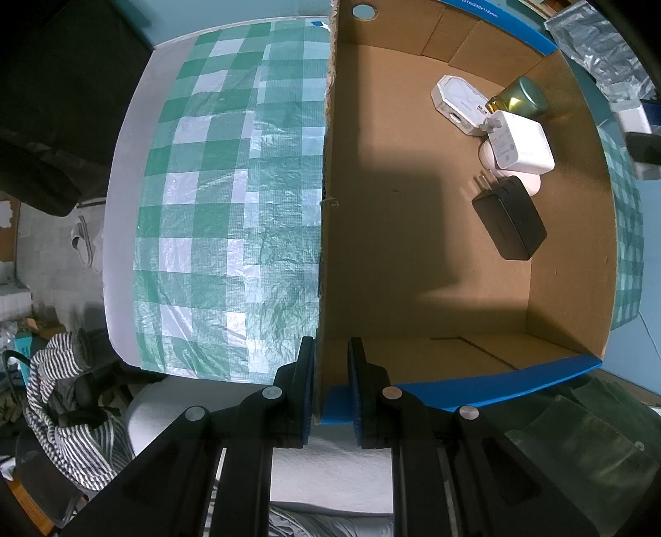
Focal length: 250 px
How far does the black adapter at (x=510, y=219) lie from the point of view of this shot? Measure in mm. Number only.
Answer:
158
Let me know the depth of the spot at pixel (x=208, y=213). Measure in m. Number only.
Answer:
0.187
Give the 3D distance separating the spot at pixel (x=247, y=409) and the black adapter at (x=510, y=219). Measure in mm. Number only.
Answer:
209
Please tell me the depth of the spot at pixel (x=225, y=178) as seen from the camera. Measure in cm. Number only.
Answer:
18.5
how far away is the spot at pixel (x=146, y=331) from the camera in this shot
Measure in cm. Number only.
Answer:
19.2
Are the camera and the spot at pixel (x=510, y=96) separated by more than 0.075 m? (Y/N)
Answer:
Y
